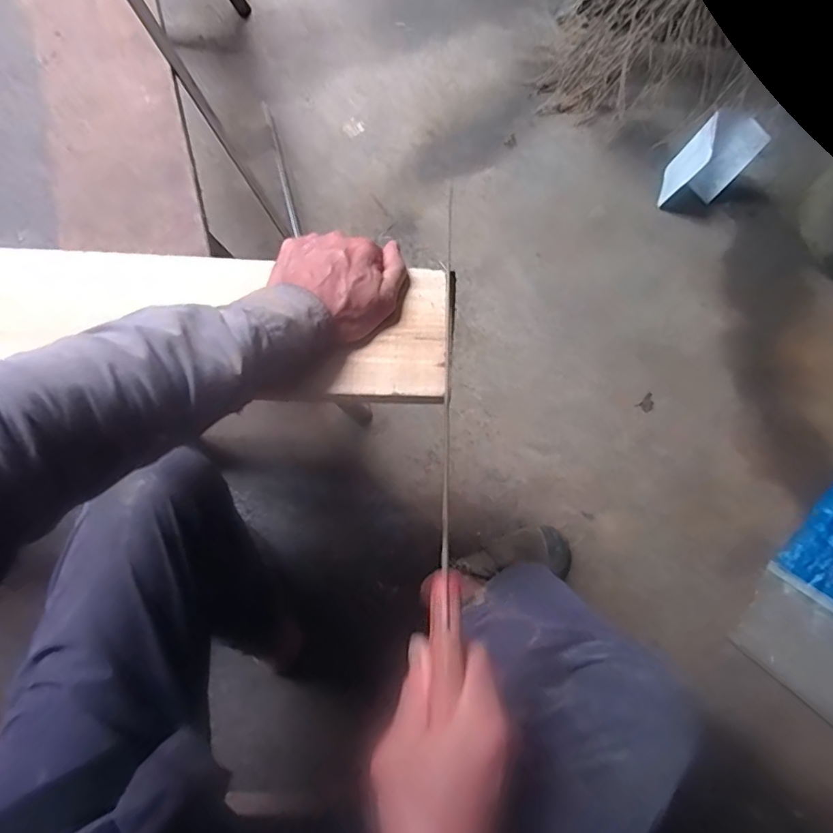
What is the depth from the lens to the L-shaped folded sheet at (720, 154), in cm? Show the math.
Opposite edges: (750, 115), (662, 209)
Actual size parallel to the image plane: about 23.1 cm
Size in pixels = sqrt((750 - 662)^2 + (209 - 115)^2) = 129 px
Focal length: about 540 px
Depth = focal length * actual size / size in pixels = 540 * 23.1 / 129 = 96.7 cm
